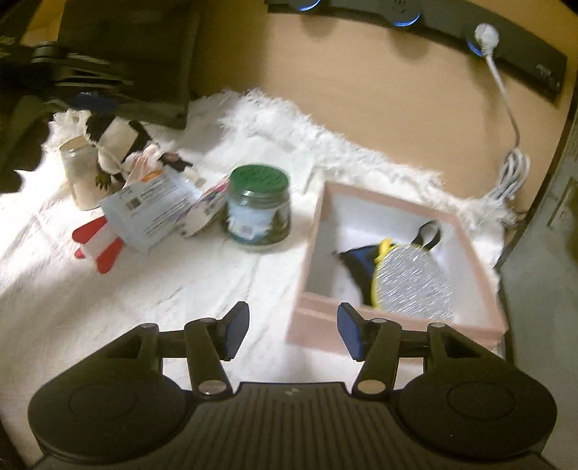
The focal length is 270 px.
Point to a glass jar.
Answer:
[77, 173]

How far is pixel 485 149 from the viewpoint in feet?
0.954

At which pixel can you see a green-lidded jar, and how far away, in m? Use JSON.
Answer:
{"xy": [258, 206], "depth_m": 0.261}

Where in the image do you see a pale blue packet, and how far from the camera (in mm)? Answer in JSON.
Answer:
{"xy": [151, 206], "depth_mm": 279}

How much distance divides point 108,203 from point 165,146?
206mm

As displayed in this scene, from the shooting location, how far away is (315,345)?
19.2 cm

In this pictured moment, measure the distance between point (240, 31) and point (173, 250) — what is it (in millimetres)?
402

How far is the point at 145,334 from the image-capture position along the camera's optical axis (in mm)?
75

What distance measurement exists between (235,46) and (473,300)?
525mm

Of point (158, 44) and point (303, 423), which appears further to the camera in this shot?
point (158, 44)

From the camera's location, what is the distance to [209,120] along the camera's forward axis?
38.9 cm

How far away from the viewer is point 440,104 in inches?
11.63

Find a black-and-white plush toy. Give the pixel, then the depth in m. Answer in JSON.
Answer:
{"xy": [111, 139], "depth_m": 0.277}

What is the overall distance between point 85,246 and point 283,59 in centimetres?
38.2

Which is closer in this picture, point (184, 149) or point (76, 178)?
point (76, 178)

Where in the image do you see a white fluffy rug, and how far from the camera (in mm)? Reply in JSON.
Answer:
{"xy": [180, 289], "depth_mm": 218}

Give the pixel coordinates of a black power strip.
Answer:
[505, 36]

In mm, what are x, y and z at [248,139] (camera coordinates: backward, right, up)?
(-367, -67, 152)

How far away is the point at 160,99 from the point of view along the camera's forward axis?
34.5cm

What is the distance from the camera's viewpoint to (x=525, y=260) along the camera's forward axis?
246 millimetres

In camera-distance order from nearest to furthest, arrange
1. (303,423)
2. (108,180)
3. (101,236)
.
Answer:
(303,423) → (101,236) → (108,180)

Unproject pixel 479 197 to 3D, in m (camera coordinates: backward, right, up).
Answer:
(-0.320, 0.268, 0.068)

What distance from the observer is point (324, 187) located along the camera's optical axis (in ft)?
1.034
